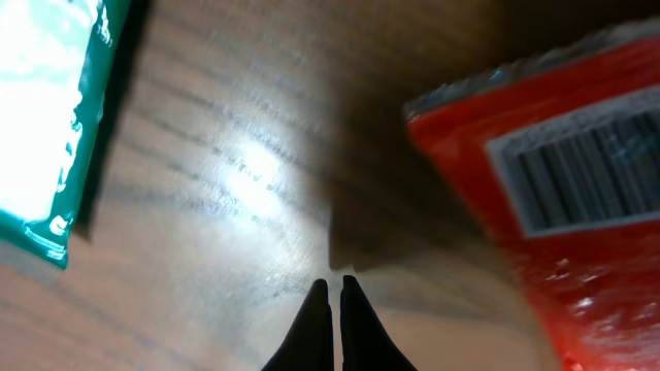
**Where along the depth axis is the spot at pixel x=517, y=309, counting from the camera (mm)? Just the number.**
104

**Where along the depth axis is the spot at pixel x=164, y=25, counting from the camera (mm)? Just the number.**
83

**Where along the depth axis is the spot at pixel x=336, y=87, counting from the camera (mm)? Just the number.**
84

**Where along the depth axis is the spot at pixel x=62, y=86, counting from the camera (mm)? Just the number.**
78

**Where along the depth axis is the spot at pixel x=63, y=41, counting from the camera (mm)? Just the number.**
72

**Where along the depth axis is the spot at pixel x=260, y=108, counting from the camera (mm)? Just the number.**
88

